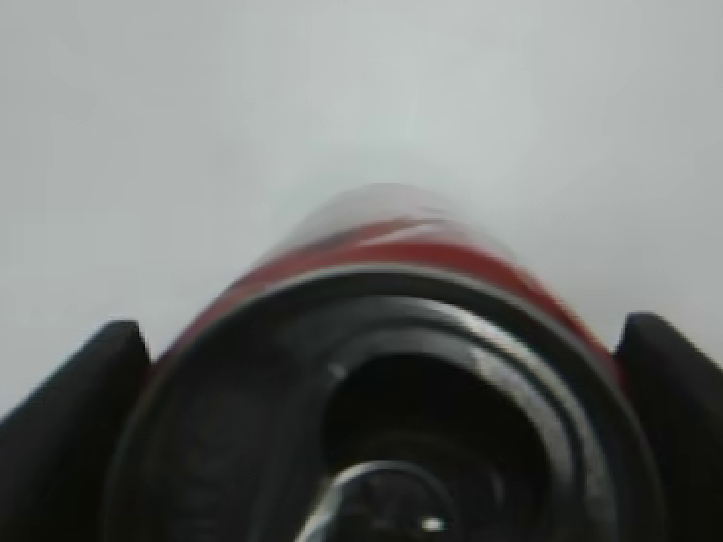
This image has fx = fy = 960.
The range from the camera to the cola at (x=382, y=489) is 3.6 in.
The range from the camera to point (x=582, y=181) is 10.3 in.
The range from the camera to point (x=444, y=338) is 3.6 in.
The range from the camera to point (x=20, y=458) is 3.5 in.
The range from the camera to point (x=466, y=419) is 3.7 in.
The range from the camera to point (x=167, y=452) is 3.7 in.
